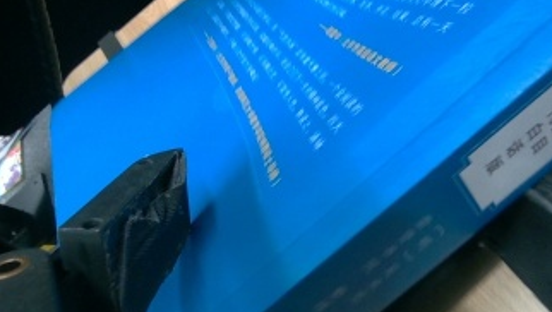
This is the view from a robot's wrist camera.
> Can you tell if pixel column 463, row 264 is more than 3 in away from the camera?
yes
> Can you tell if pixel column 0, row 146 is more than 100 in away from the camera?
no
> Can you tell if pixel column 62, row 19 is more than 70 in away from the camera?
no
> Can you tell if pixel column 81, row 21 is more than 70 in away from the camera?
no
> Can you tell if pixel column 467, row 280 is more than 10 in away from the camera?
no
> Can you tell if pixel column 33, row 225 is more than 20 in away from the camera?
yes
